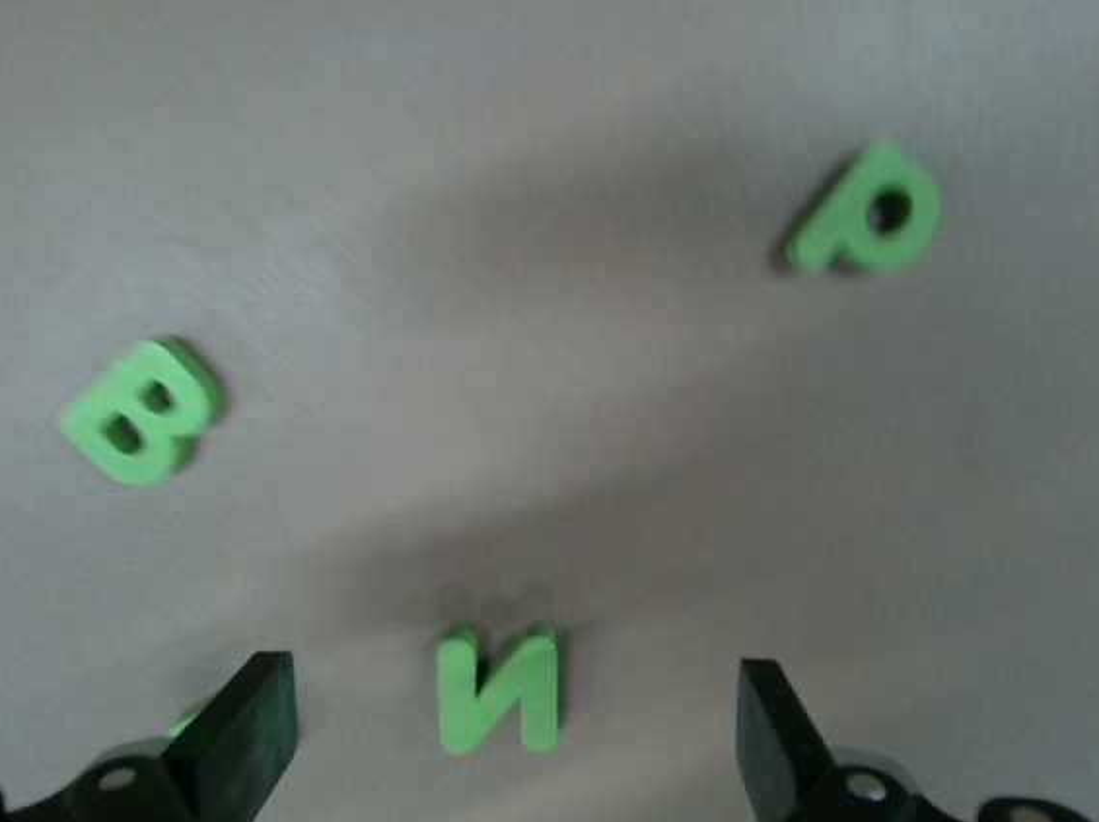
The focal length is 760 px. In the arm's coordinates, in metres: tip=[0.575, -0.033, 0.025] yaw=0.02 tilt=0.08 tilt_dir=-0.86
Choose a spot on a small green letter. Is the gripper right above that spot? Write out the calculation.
Small green letter: at (137, 422)
Spot straight below the gripper: (517, 648)
Gap right in the image ≈ -0.084 m
Gap up in the image ≈ 0.060 m
Image right, in the arm's axes = (cos(yaw), sin(yaw)) = (cos(0.02), sin(0.02)) = (1.000, 0.020)
Image up, in the arm's axes = (-sin(yaw), cos(yaw)) = (-0.020, 1.000)
Move = gap right * image right + gap up * image up = -0.084 * (1.000, 0.020) + 0.060 * (-0.020, 1.000) = (-0.085, 0.058) m
Goal = tip + move = (0.575, -0.033) + (-0.085, 0.058) = (0.490, 0.025) m
Length of the move = sqrt((-0.085)^2 + 0.058^2) = 0.103 m
Lined up (within 0.02 m)? 0.103 >= 0.02, so no
